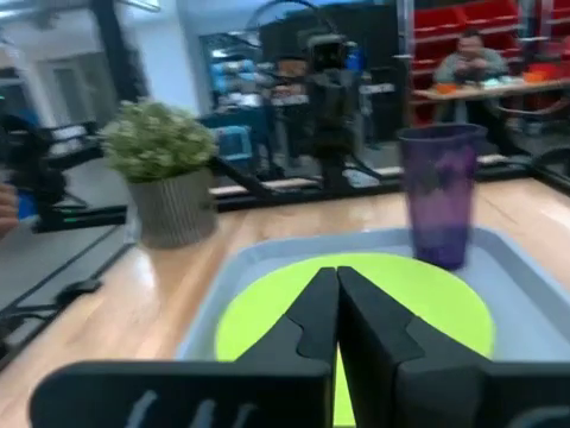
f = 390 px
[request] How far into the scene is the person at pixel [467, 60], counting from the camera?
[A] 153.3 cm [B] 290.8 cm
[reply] B
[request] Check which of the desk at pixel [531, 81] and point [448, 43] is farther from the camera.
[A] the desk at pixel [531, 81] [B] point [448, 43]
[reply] B
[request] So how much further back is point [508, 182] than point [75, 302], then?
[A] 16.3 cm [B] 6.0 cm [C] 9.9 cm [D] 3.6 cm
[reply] A
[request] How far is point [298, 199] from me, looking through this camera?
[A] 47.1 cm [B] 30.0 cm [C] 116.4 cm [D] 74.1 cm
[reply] D
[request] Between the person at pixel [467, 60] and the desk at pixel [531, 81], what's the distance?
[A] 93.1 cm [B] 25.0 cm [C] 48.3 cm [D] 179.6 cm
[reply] C
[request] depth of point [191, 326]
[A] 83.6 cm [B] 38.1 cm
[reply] B
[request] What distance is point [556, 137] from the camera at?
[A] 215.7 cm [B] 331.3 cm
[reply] B
